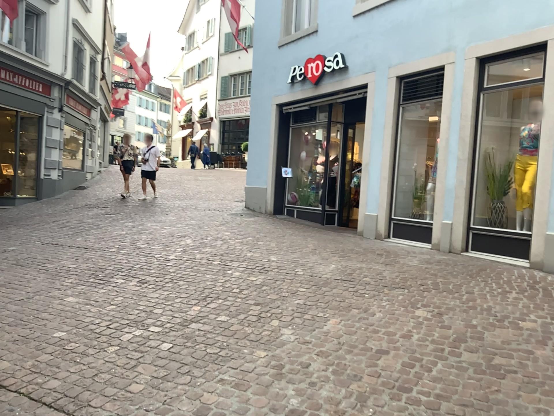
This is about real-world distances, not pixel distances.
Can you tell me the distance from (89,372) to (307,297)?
6.65ft

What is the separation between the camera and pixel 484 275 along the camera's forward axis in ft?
16.1

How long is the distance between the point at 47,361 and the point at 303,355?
170 centimetres

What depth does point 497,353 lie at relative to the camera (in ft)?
10.1

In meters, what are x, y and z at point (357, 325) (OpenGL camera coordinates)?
(0.66, -0.91, -3.59)

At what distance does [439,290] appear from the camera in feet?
14.5

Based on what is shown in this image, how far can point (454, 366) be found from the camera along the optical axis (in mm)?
2902

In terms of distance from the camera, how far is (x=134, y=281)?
486 centimetres

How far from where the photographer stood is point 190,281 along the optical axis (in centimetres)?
481

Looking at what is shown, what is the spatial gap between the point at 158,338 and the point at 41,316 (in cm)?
120

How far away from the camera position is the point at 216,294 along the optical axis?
4383mm

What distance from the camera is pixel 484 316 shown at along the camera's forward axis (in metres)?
3.71

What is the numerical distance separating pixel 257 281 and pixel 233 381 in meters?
2.03

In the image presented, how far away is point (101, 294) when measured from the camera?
4465 millimetres

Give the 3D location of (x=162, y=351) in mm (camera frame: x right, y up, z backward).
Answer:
(-763, -988, -3205)

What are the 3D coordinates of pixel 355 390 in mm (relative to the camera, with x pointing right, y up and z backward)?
(468, -1032, -2629)
